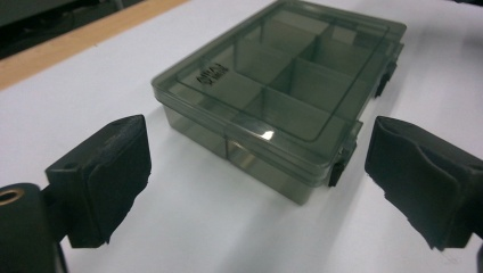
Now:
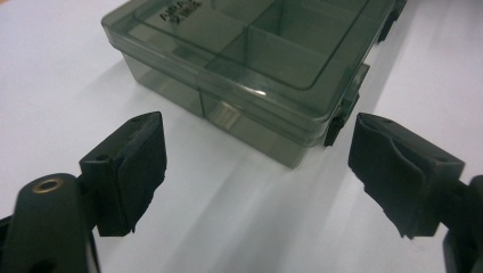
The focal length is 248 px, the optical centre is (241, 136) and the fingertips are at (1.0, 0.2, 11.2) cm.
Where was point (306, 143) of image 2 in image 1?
[312, 184]
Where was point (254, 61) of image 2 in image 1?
[269, 117]
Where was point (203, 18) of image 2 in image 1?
[230, 81]
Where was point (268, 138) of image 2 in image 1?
[280, 178]
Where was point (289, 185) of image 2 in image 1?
[298, 219]
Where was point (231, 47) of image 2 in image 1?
[252, 105]
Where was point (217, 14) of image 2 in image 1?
[240, 77]
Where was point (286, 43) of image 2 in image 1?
[296, 102]
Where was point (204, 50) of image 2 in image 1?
[230, 107]
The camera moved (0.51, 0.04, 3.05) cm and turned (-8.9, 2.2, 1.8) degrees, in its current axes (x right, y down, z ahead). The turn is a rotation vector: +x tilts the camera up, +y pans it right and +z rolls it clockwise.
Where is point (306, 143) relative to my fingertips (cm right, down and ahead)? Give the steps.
In image 1: (312, 184)
Lens distortion: small
With the camera's turn undone = (312, 184) rotated by (8.9, -2.2, -1.8) degrees = (302, 143)
Disparity in x = 302 - 306 = -4 px, too small to triangulate
Estimated depth ≈ 11.1 cm
Right of the camera = (x - centre x) · depth / focal length = (306 - 241) · 11.1 / 248 = 2.9 cm
Down from the camera = (y - centre y) · depth / focal length = (143 - 136) · 11.1 / 248 = 0.3 cm
From the fingertips = (right, down, depth) - fingertips = (2.9, 0.3, 11.1) - (1.0, 0.2, 11.2) = (1.9, 0.1, -0.1) cm
Would the fingertips close on that exact spot? yes
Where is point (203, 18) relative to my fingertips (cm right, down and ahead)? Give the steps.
In image 1: (230, 81)
Lens distortion: small
With the camera's turn undone = (230, 81) rotated by (8.9, -2.2, -1.8) degrees = (217, 39)
Disparity in y = 39 - 18 = 21 px
Pixels from centre = 39 - 136 = -97 px
Depth = (focal length · move down - pixels from centre · move ahead) / disparity = (248 · 0.04 - (-97) · 3.05) / 21 = (9.92 - (-295.85)) / 21 = 305.77 / 21 = 14.6 cm
Right of the camera = (x - centre x) · depth / focal length = (203 - 241) · 14.6 / 248 = -2.2 cm
Down from the camera = (y - centre y) · depth / focal length = (18 - 136) · 14.6 / 248 = -6.9 cm
From the fingertips = (right, down, depth) - fingertips = (-2.2, -6.9, 14.6) - (1.0, 0.2, 11.2) = (-3.2, -7.1, 3.4) cm
Would the fingertips close on that exact spot? no
